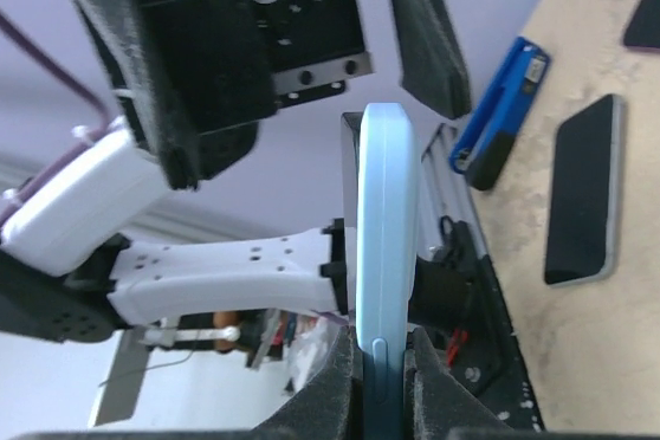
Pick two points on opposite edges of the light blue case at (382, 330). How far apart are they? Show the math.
Actual span ≈ 1.1 cm
Edges: (356, 329), (406, 331)
Apparent span = sqrt((406 - 356)^2 + (331 - 329)^2) = 50 px
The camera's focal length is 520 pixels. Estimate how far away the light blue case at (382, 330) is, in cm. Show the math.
Distance = focal length * actual span / apparent span = 520 * 1.1 / 50 = 11.4 cm
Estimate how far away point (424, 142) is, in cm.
72.9
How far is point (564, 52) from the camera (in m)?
0.48
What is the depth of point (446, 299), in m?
0.48
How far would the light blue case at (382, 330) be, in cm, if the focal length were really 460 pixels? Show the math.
Distance = focal length * actual span / apparent span = 460 * 1.1 / 50 = 10.1 cm
